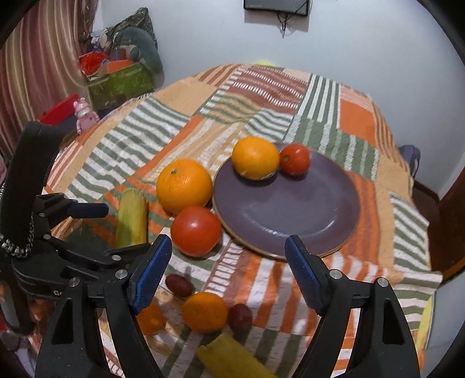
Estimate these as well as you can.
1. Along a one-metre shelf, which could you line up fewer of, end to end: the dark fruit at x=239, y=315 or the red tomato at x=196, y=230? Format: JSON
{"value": "the red tomato"}
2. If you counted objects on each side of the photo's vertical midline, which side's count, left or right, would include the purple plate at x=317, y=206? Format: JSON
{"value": "right"}
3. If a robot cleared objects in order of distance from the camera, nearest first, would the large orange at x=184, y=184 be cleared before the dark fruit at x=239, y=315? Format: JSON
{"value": "no"}
